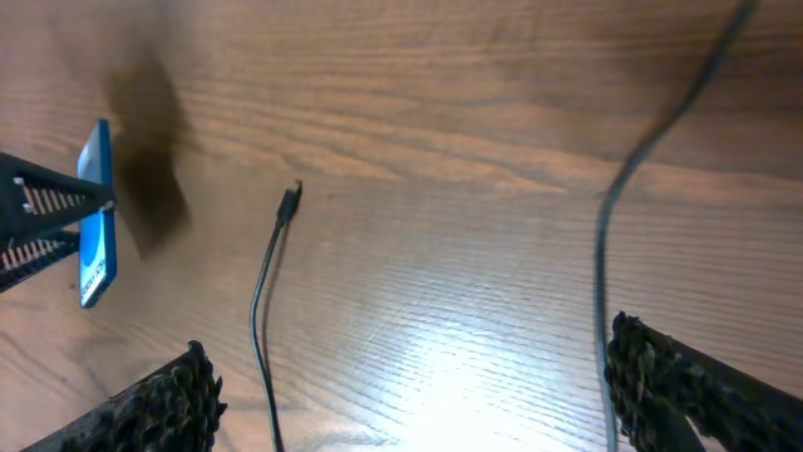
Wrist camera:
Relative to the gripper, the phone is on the left.
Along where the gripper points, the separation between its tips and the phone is 21 cm.
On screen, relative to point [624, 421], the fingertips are higher.
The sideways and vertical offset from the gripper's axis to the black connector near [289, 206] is 8 cm to the left and 5 cm down.
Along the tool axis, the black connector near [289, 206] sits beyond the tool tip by 22 cm.
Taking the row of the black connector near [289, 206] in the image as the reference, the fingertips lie below it.
